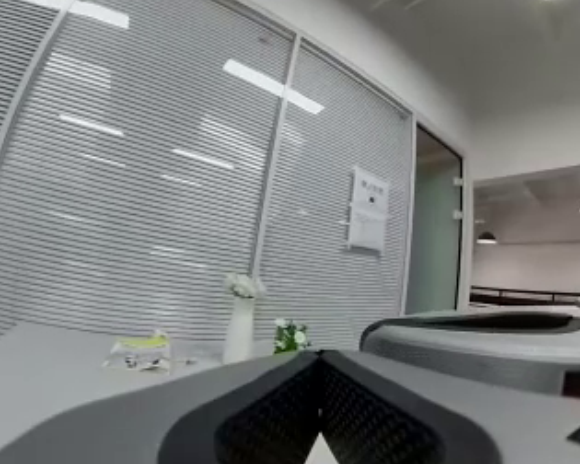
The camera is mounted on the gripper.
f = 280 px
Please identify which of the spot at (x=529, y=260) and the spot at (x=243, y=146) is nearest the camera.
The spot at (x=243, y=146)
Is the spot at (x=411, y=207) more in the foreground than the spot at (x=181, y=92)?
No
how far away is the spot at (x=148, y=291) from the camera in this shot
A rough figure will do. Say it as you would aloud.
One hundred six centimetres
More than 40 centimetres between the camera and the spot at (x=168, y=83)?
Yes
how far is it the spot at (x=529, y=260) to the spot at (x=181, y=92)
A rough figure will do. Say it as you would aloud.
Five hundred forty-four centimetres
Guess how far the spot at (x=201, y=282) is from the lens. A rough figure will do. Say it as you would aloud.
One hundred eighteen centimetres
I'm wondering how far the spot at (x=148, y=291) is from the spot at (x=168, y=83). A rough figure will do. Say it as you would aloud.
Ninety centimetres
